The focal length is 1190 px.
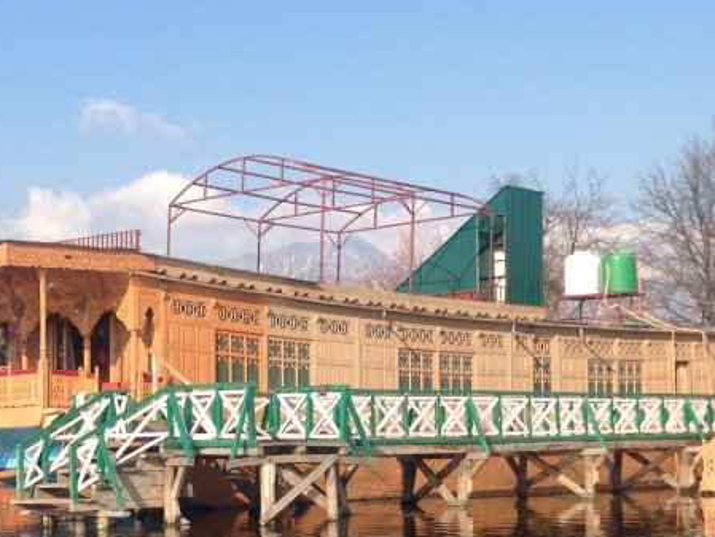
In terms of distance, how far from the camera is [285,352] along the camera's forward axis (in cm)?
2692

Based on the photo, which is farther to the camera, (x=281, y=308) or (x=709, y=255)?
(x=709, y=255)

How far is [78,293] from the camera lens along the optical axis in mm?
25058

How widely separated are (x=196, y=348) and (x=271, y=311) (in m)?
2.26

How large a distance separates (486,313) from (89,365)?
1113 centimetres

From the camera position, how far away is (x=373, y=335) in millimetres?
29080

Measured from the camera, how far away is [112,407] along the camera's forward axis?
22.1 meters

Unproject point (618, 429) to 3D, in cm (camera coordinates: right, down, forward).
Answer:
(625, 384, 2780)

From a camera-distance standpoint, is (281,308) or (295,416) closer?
(295,416)

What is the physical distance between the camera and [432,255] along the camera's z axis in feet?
133

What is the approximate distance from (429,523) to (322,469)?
103 inches

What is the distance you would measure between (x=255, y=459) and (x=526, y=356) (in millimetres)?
13254

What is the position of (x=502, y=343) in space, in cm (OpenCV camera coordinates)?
(397, 205, 3227)

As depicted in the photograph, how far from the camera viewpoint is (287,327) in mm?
26998

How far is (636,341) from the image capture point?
3572 cm

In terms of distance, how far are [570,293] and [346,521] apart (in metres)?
15.7

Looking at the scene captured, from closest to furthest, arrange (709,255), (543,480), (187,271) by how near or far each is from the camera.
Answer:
(187,271) < (543,480) < (709,255)

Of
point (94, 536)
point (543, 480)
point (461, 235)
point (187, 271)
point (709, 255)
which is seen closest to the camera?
point (94, 536)

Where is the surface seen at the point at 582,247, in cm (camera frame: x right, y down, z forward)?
(1145, -106, 6001)

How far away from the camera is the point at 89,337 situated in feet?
82.8

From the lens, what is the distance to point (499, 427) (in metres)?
25.3

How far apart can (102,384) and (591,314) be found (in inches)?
801

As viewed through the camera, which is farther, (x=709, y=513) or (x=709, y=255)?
(x=709, y=255)
